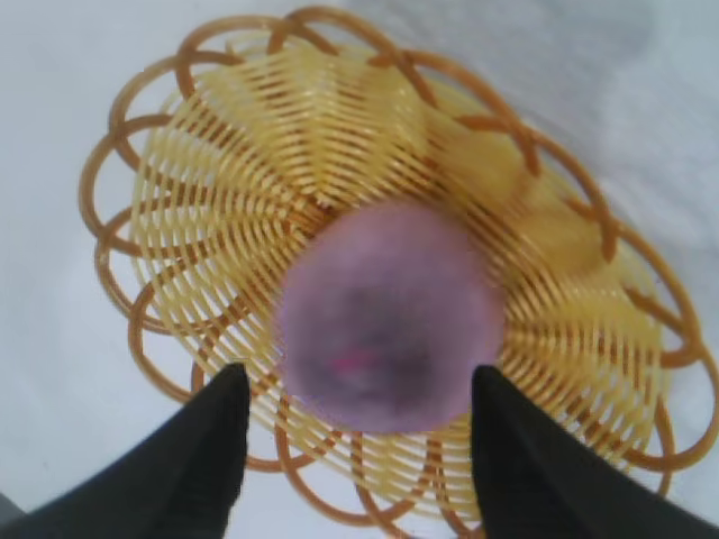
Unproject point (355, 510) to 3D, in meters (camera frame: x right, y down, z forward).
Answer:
(-0.003, 0.112, 0.256)

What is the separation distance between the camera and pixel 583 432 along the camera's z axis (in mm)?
211

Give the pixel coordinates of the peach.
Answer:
[388, 316]

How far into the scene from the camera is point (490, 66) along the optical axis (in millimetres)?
187

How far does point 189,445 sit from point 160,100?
0.532 feet

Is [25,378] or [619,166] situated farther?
[25,378]

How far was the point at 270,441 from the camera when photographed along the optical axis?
0.255 meters

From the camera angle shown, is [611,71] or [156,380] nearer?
[611,71]

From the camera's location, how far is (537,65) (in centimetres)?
18.4

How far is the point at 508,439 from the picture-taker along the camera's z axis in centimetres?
9.7

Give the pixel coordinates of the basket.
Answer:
[226,168]

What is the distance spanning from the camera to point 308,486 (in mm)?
258

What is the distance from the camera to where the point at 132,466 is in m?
0.082

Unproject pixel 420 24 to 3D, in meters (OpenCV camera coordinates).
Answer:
(0.018, -0.075, 0.185)

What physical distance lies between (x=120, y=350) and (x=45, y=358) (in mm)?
42

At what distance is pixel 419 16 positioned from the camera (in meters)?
0.185

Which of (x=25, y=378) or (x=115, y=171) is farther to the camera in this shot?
(x=25, y=378)

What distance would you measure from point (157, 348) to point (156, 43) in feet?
0.413

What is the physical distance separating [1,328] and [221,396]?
222mm
